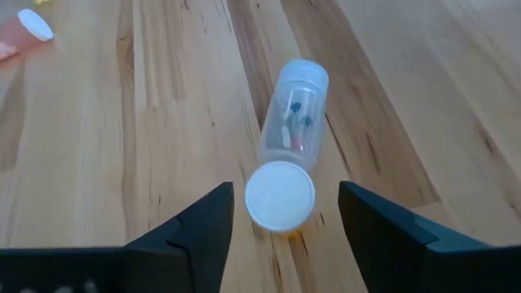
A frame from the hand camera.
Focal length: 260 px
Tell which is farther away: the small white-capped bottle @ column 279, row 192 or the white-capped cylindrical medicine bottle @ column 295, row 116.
white-capped cylindrical medicine bottle
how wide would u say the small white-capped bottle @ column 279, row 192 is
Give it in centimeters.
3.6
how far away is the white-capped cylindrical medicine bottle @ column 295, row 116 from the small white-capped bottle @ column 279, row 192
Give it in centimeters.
6.8
